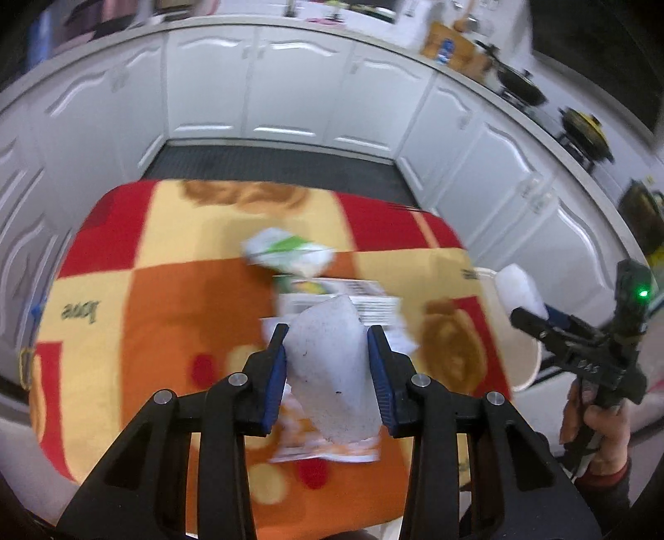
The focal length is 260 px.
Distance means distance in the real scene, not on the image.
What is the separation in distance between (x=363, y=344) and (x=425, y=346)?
17.9 cm

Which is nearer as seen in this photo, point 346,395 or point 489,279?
point 346,395

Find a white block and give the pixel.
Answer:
[519, 289]

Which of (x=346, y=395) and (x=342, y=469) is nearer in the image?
(x=346, y=395)

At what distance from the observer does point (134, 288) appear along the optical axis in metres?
0.21

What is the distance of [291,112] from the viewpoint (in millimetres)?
1141

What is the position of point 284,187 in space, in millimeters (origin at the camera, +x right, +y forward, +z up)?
(-62, 340, 118)

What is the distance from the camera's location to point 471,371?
0.822 ft

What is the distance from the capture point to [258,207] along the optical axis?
30.7 centimetres

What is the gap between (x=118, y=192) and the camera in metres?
0.27

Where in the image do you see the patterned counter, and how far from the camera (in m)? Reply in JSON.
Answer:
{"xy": [166, 312], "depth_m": 0.206}

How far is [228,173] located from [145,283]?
41.70 inches

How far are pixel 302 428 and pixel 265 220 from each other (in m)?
0.23

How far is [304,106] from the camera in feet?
3.69

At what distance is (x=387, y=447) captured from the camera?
185 mm

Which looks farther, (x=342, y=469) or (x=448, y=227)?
(x=448, y=227)

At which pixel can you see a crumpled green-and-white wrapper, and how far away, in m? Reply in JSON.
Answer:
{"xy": [291, 254], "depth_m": 0.239}

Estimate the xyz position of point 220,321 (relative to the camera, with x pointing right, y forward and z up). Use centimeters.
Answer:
(-9.9, 21.8, -4.6)

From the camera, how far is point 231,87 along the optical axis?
3.107 feet

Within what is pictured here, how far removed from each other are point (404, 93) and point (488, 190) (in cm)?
73.6
